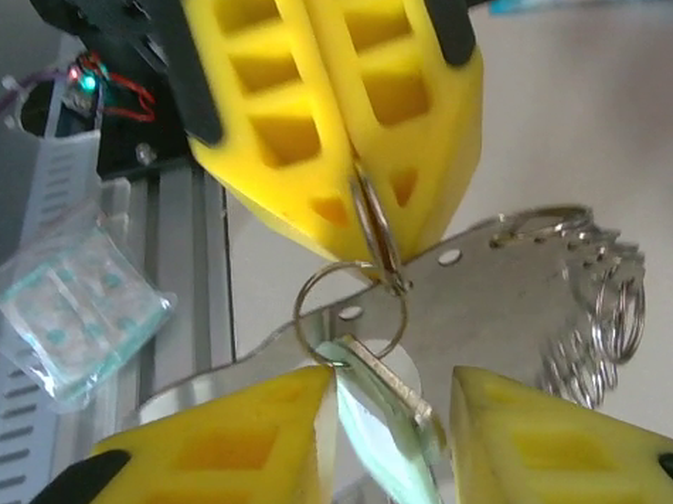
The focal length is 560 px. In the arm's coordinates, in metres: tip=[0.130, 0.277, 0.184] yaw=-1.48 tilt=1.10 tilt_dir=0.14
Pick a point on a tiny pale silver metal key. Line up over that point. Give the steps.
Tiny pale silver metal key: pixel (387, 414)
Going straight down, the gripper lands at: (394, 392)
Error right in the image: about -0.001 m
Error up in the image: about -0.003 m
Image right, in the arm's axes = (cos(yaw), sin(yaw)) = (cos(-1.48), sin(-1.48)) = (0.091, -0.996)
Image up, in the arm's axes = (-sin(yaw), cos(yaw)) = (0.996, 0.091)
Move = error right * image right + error up * image up = -0.001 * (0.091, -0.996) + (-0.003) * (0.996, 0.091) = (-0.003, 0.001) m
New position = tip + move = (0.130, 0.277) + (-0.003, 0.001) = (0.127, 0.278) m
Distance to move = sqrt((-0.003)^2 + 0.001^2) = 0.003 m
Already lined up (within 0.02 m)? 0.003 < 0.02, so yes
